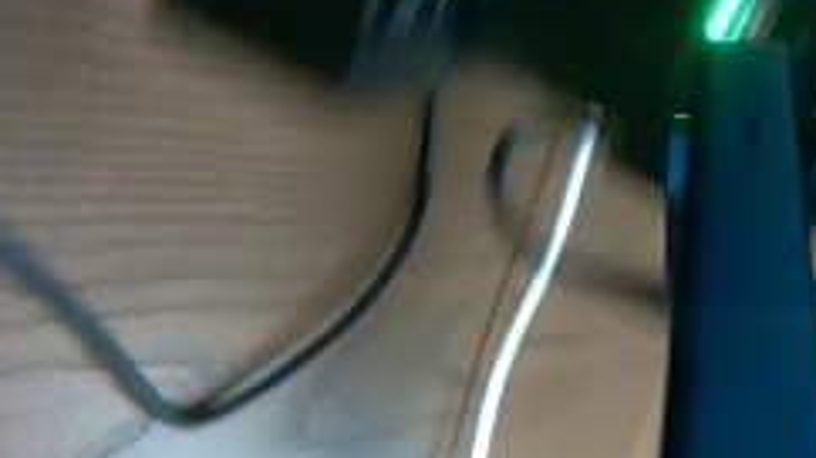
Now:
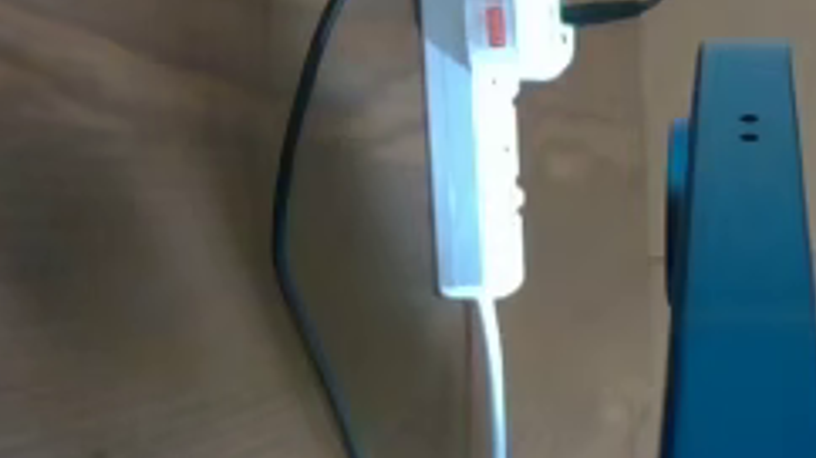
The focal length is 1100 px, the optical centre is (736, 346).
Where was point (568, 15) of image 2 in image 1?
out of view
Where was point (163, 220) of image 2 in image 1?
out of view
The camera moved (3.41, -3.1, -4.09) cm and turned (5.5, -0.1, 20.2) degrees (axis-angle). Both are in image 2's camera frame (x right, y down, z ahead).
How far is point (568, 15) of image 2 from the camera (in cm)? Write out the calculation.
Match in image 1: out of view, so can't triangulate
Estimated depth ≈ 51.5 cm
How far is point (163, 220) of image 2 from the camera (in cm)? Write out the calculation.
Match in image 1: out of view, so can't triangulate
Estimated depth ≈ 32.8 cm
